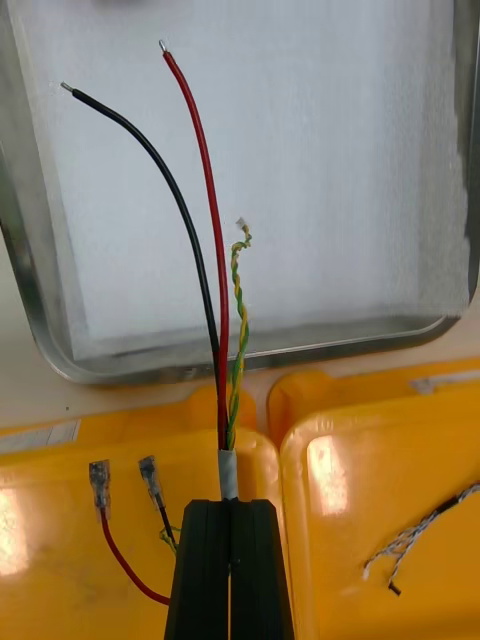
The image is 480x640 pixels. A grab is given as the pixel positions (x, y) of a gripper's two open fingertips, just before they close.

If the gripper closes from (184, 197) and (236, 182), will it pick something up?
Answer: Yes

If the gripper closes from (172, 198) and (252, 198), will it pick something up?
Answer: Yes

